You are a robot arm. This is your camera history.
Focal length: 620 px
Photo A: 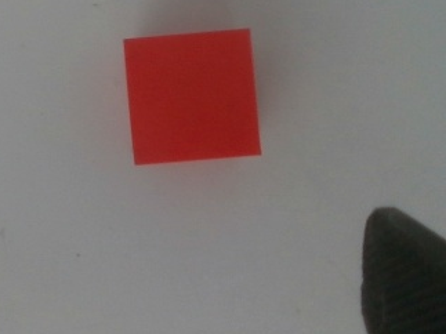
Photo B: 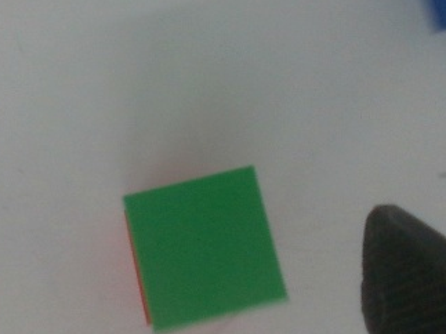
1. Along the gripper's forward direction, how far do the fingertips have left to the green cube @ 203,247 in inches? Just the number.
3.0
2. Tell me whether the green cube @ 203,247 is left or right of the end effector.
right
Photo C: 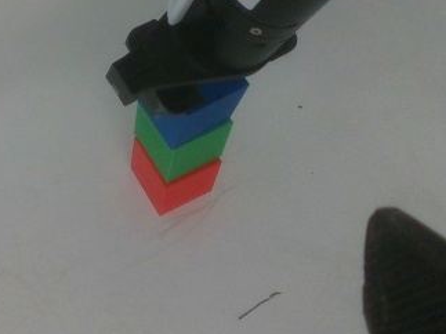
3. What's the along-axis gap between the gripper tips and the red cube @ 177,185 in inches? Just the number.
12.6
